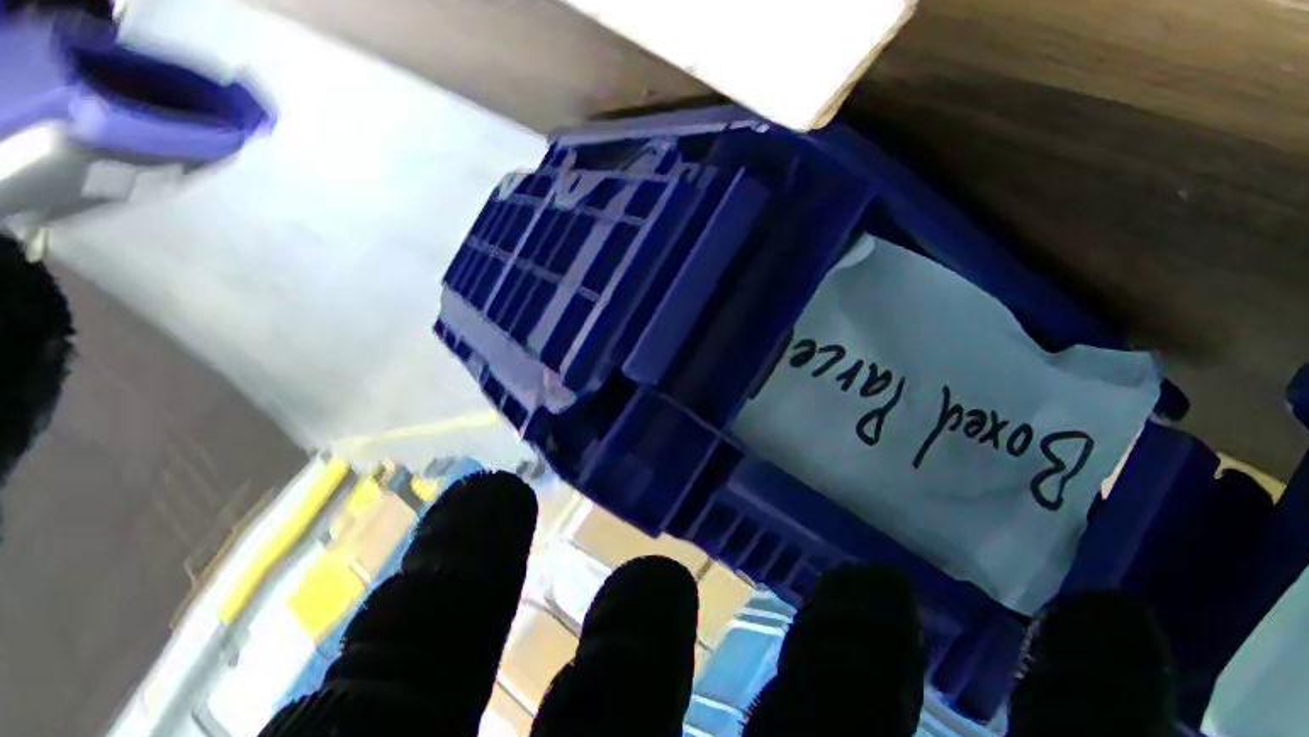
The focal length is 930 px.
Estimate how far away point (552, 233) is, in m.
0.397
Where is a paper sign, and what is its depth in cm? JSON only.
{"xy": [956, 430], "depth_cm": 31.9}
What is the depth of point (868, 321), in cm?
30.3
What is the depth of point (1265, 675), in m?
0.208
